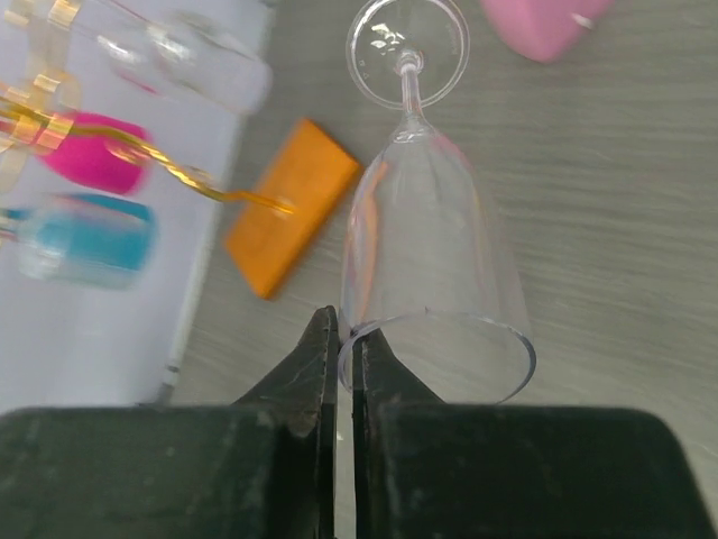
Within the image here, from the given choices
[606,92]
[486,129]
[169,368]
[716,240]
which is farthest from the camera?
[169,368]

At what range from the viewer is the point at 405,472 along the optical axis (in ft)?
0.108

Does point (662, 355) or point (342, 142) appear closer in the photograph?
point (662, 355)

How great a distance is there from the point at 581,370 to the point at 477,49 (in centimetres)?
33.8

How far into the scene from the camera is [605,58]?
0.430 meters

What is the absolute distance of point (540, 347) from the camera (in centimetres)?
42.5

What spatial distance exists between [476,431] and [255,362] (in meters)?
0.630

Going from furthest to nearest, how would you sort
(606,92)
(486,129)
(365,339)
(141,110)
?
(141,110)
(486,129)
(606,92)
(365,339)

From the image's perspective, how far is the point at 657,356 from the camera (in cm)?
37.2

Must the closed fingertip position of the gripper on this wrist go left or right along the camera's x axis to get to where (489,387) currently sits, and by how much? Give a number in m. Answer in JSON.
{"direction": "right", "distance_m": 0.044}

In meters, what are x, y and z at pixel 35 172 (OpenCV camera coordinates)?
(-0.415, -0.124, 0.614)

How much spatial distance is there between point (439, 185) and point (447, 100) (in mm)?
402

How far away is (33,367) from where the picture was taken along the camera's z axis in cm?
65.6

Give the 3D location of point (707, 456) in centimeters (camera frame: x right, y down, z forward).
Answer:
(25.0, 13.4, 34.5)

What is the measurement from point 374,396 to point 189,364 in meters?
0.695

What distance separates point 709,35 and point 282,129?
0.484 m

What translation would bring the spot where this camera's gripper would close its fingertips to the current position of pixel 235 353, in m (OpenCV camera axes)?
(-0.166, 0.097, 0.514)

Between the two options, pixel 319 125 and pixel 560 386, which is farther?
pixel 319 125

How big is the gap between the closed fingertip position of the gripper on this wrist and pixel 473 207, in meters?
0.055

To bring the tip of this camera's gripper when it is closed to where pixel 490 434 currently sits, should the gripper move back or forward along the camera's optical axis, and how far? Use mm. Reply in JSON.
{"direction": "back", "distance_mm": 116}

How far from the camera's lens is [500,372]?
14.7cm

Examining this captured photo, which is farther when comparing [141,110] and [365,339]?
[141,110]

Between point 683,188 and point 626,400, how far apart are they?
173 mm

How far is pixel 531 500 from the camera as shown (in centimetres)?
3.1

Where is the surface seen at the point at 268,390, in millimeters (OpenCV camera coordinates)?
(-16, 22, 87)

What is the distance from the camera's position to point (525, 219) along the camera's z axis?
0.451 m

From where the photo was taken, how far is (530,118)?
46.4cm
